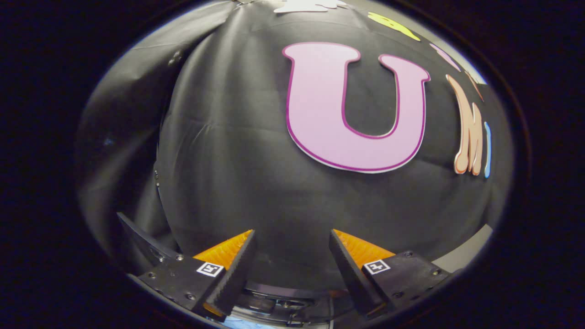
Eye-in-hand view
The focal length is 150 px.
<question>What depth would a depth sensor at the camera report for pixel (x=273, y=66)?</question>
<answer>9 inches</answer>
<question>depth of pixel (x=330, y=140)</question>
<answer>10 inches</answer>
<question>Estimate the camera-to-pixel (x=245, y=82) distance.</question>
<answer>9 inches</answer>
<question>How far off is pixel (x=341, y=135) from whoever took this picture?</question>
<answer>10 inches</answer>
